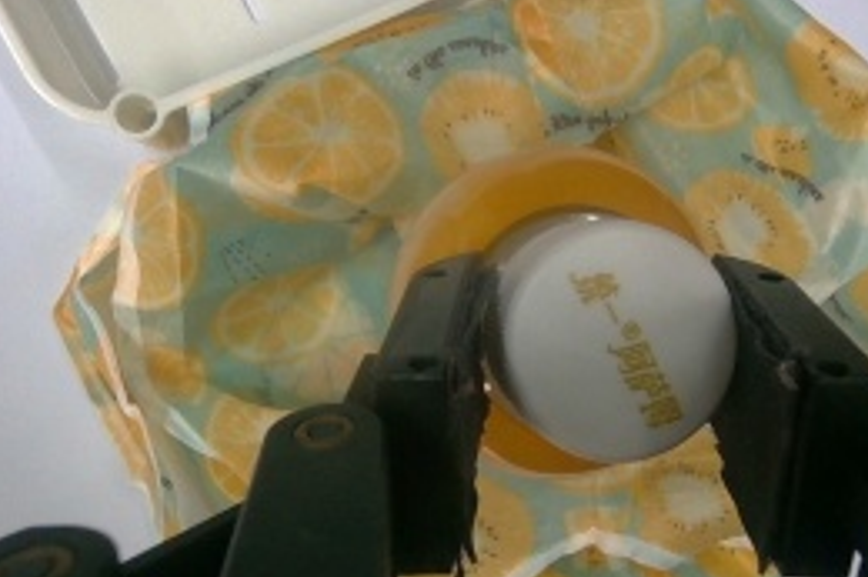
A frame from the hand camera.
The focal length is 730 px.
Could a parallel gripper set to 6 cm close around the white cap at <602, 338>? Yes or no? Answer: Yes
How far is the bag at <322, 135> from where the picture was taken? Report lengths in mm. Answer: 203
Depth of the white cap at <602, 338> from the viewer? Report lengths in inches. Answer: 3.5
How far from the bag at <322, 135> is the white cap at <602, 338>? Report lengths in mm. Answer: 141
